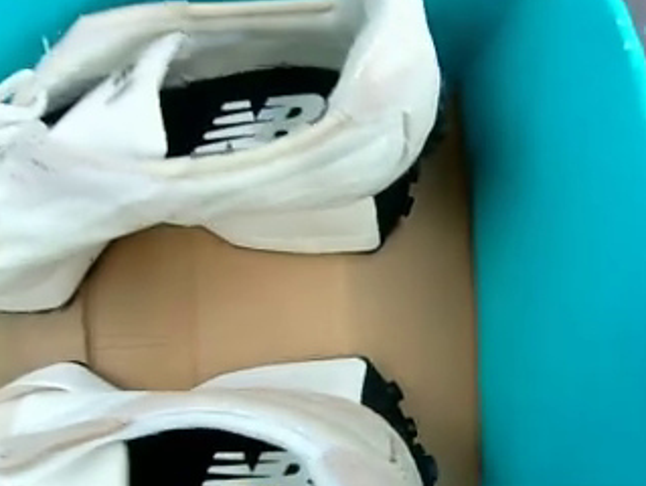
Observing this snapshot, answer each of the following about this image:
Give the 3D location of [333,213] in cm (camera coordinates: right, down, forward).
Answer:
(0.4, -1.2, 18.2)

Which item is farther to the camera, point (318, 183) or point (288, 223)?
point (288, 223)

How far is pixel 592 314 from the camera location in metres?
0.109

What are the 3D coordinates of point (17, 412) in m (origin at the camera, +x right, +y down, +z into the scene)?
(-0.138, 0.063, 0.142)

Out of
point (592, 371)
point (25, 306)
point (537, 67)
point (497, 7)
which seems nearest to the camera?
point (592, 371)

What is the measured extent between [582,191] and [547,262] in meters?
0.033

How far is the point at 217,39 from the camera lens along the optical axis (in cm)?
15.5

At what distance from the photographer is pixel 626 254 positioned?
0.094 meters

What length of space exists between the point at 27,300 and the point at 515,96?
0.251 m

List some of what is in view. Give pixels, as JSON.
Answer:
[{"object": "shoe", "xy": [144, 470]}]

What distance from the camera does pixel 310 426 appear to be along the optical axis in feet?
0.356

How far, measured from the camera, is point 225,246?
0.213 meters

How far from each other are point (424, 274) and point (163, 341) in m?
0.137

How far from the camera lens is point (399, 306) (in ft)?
0.681

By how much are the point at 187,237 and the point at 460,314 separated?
145 mm

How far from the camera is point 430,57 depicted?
11.6cm

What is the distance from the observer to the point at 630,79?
88mm

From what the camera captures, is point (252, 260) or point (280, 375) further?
point (252, 260)
